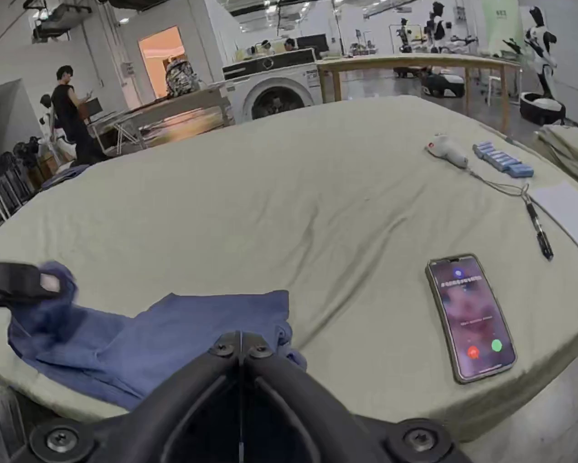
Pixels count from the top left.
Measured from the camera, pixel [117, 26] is 4.13 metres away.
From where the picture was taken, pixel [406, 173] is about 0.50 metres away.
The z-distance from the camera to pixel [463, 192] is 0.41 metres.
